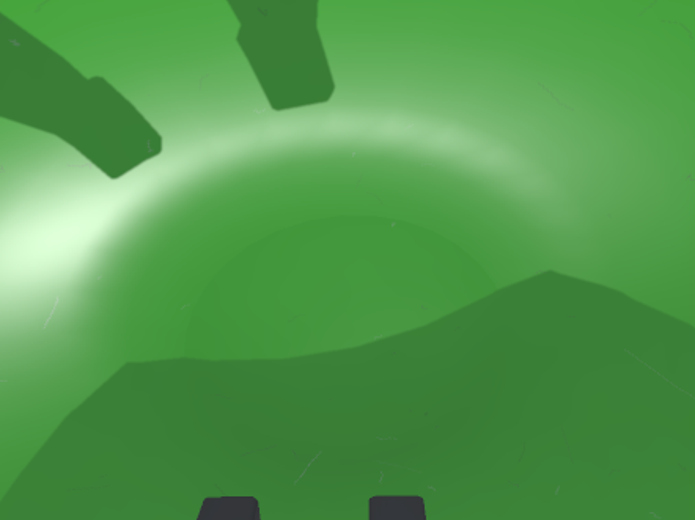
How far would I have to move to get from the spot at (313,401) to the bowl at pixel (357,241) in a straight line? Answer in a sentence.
The distance from the spot at (313,401) to the bowl at pixel (357,241) is 4.7 centimeters.
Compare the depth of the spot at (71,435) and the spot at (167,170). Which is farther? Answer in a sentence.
In terms of distance to the camera, between the spot at (71,435) and the spot at (167,170) the larger belongs to the spot at (71,435).
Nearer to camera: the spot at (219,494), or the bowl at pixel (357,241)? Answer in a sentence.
In the comparison between the spot at (219,494) and the bowl at pixel (357,241), the closer to the camera is the bowl at pixel (357,241).
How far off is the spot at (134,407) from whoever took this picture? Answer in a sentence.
The photo places the spot at (134,407) at a depth of 11.9 centimeters.
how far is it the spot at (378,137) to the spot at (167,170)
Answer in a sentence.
The spot at (167,170) lies at a distance from the spot at (378,137) of about 3.9 centimeters.
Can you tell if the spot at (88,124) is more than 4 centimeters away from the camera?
Yep
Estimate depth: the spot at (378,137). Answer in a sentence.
The distance from the camera to the spot at (378,137) is 8.9 centimeters.
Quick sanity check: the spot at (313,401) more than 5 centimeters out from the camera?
Yep
